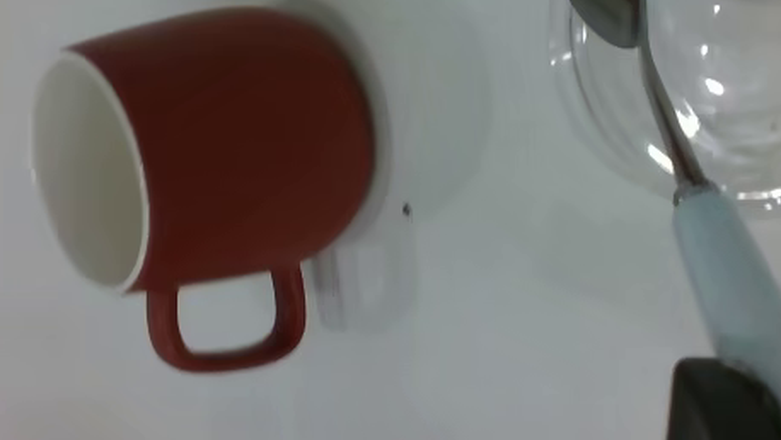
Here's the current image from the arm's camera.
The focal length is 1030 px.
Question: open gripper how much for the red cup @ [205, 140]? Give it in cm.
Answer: 10.7 centimetres

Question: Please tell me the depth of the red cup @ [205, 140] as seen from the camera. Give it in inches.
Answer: It's about 11.7 inches away.

